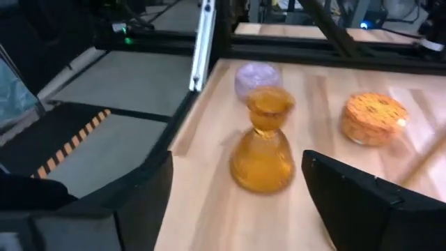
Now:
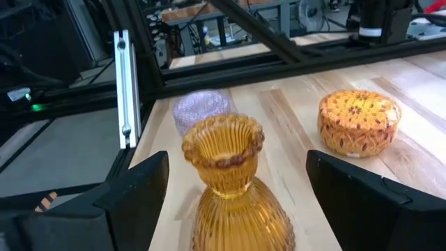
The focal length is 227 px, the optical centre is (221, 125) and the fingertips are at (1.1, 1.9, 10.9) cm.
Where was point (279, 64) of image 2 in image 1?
[331, 54]
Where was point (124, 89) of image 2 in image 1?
[201, 45]
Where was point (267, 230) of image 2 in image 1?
[280, 165]
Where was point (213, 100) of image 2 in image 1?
[267, 72]
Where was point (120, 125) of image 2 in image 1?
[192, 72]
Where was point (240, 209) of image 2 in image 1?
[267, 146]
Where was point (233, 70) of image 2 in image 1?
[290, 49]
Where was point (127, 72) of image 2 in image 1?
[206, 32]
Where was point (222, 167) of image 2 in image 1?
[266, 116]
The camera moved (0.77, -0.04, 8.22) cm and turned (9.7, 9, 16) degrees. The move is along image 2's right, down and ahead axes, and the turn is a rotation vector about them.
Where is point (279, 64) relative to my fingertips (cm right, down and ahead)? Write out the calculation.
In image 1: (331, 54)
Lens distortion: small, but the shift is too small to rely on once the turn is undone
Estimated depth ≈ 33.9 cm
Right of the camera = (x - centre x) * depth / focal length = (279 - 221) * 33.9 / 227 = 8.7 cm
Down from the camera = (y - centre y) * depth / focal length = (64 - 125) * 33.9 / 227 = -9.1 cm
From the fingertips = (right, down, depth) - fingertips = (8.7, -9.1, 33.9) - (1.1, 1.9, 10.9) = (7.6, -11.0, 23.0) cm
Between the fingers? no
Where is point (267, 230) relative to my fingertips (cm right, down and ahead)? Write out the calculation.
In image 1: (280, 165)
Lens distortion: small
With the camera's turn undone = (280, 165) rotated by (-9.7, -9, -16) degrees = (259, 190)
Parallax in y = 190 - 230 = -40 px
Pixels from centre = 190 - 125 = 65 px
Depth = (focal length * move down - pixels from centre * move ahead) / parallax = (227 * (-0.04) - 65 * 8.22) / (-40) = (-9.08 - 534.3) / (-40) = -543.38 / (-40) = 13.6 cm
Right of the camera = (x - centre x) * depth / focal length = (267 - 221) * 13.6 / 227 = 2.8 cm
Down from the camera = (y - centre y) * depth / focal length = (230 - 125) * 13.6 / 227 = 6.3 cm
From the fingertips = (right, down, depth) - fingertips = (2.8, 6.3, 13.6) - (1.1, 1.9, 10.9) = (1.7, 4.4, 2.7) cm
Between the fingers? no
